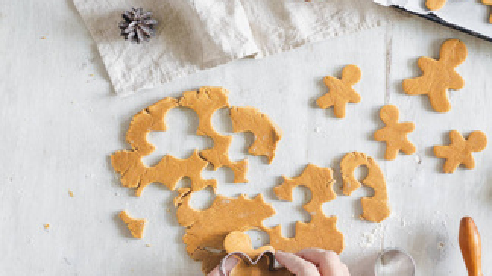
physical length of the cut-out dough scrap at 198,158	0.184 meters
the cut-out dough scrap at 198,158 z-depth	1.047 meters
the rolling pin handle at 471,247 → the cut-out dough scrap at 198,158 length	0.313 meters
